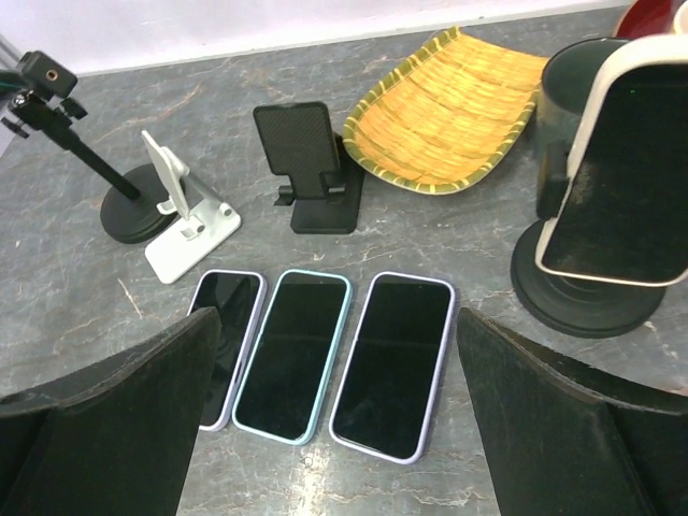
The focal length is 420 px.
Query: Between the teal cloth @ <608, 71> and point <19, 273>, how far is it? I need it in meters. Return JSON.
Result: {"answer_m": null}
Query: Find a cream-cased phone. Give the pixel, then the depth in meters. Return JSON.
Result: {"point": [618, 177], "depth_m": 0.176}
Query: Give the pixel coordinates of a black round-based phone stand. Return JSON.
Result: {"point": [586, 291]}
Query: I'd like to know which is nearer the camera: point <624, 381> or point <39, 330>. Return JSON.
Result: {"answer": "point <624, 381>"}
